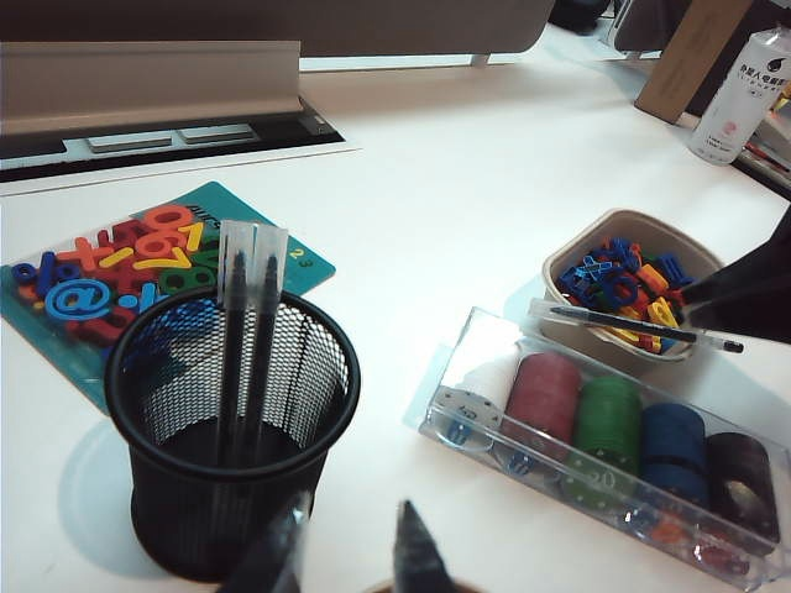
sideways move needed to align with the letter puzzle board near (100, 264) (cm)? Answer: My estimate is 17.7 cm to the left.
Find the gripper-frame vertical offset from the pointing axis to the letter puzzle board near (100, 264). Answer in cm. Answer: It's 6.8 cm down in the gripper's frame.
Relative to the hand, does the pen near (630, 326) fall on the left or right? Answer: Should be right.
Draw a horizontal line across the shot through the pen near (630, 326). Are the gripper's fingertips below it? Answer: Yes.
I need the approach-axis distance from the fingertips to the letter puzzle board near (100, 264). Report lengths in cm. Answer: Around 24.1 cm to go.
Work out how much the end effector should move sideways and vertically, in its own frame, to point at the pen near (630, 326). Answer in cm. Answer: The gripper should go 15.0 cm to the right and 11.1 cm down.
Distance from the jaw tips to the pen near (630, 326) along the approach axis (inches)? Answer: 9.5 in in the pointing direction.
